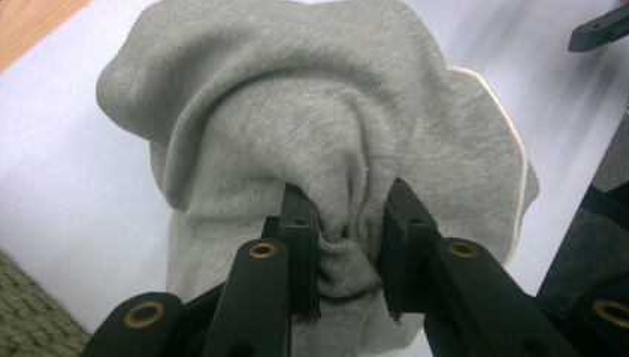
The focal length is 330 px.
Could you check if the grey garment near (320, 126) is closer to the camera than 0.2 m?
yes
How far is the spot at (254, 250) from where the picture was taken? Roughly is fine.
The camera is 0.07 m from the spot at (254, 250).
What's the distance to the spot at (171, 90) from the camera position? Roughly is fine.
I'd estimate 0.11 m.
